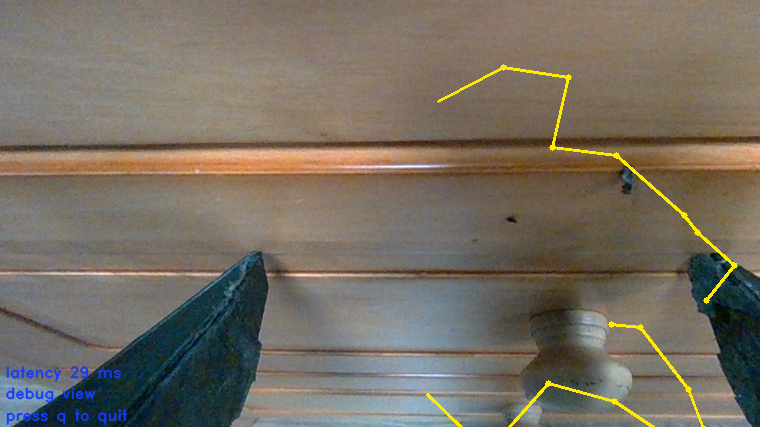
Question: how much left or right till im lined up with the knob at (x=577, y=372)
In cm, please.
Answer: 2.3 cm to the right

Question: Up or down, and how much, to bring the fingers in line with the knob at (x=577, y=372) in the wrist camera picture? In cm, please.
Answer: 2.8 cm down

